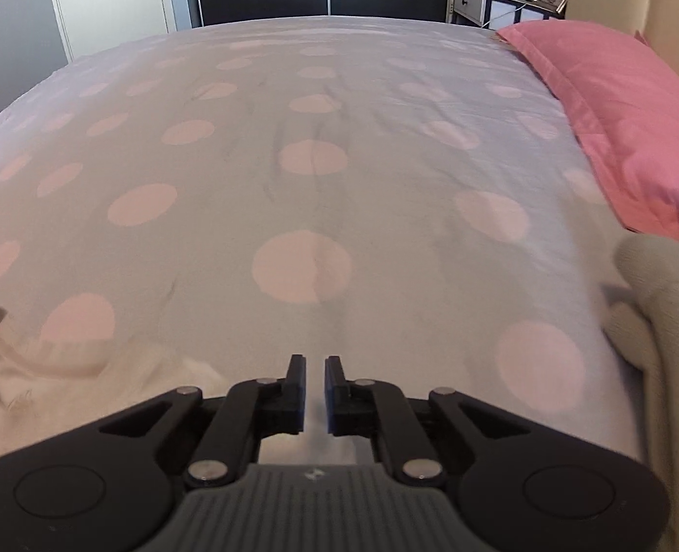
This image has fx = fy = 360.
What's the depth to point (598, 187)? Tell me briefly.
35.1 cm or so.

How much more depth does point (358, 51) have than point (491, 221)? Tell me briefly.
34.3 cm, approximately.

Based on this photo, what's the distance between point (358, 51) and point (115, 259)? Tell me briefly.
About 62.8 cm apart.

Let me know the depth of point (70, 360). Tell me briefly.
Roughly 19.8 cm.

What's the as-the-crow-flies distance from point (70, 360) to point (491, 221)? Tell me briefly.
Close to 35.3 cm.

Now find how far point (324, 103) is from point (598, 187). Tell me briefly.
They're about 37.2 cm apart.

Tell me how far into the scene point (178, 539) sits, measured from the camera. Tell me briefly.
Looks like 3.7 cm.

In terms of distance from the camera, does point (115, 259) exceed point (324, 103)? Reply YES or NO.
NO

